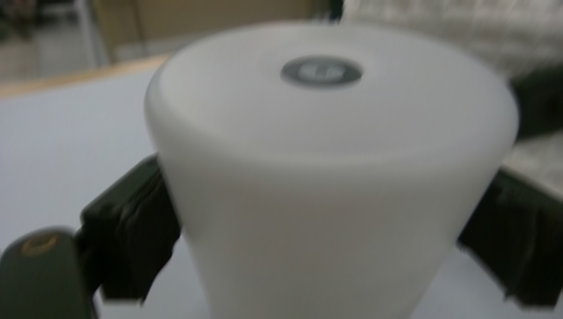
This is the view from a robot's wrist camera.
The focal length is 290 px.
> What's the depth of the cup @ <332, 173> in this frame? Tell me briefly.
It's about 1.7in away.
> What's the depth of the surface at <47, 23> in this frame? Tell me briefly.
It's 101.4in away.
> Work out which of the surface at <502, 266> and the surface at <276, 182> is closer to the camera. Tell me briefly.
The surface at <276, 182>, it seems.
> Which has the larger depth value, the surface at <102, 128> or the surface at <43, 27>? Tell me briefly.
The surface at <43, 27>, I'd say.
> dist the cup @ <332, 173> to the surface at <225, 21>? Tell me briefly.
I get 68.2in.
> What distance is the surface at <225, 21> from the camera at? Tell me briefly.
Looks like 61.8in.
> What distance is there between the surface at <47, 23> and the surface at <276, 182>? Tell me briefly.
138.4in or so.
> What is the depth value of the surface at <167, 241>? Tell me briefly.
It's roughly 3.2in from the lens.
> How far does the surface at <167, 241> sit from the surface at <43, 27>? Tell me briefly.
133.0in or so.
